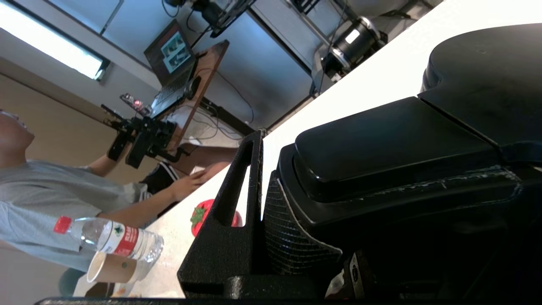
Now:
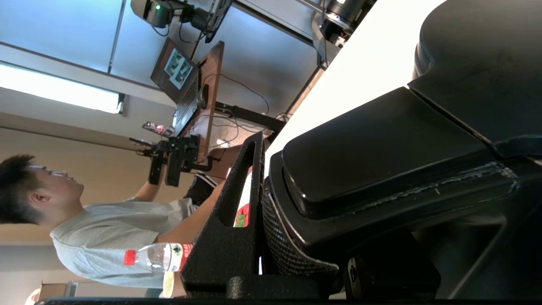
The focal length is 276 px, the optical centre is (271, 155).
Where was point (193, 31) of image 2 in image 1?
[201, 23]
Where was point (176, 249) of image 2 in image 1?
[118, 229]
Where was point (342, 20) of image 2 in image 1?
[345, 58]
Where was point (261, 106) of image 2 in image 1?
[246, 115]
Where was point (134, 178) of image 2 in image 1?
[92, 151]
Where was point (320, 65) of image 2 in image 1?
[312, 94]
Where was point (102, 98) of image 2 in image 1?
[84, 58]
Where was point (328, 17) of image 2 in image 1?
[333, 51]
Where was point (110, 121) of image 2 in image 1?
[84, 84]
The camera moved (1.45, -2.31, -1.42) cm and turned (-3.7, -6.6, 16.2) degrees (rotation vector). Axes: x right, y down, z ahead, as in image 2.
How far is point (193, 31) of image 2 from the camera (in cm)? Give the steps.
Same point in image 1: (201, 23)
Lens distortion: small
With the camera's turn undone = (201, 23) rotated by (3.7, 6.6, -16.2) degrees = (196, 26)
Disparity in y = 26 - 31 = -5 px, too small to triangulate
Depth by eye: about 131.6 cm
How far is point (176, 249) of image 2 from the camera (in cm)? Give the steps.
Same point in image 1: (118, 229)
Lens distortion: small
With the camera's turn undone = (118, 229) rotated by (3.7, 6.6, -16.2) degrees = (181, 240)
Disparity in y = 240 - 249 = -9 px, too small to triangulate
Depth by eye: about 63.1 cm
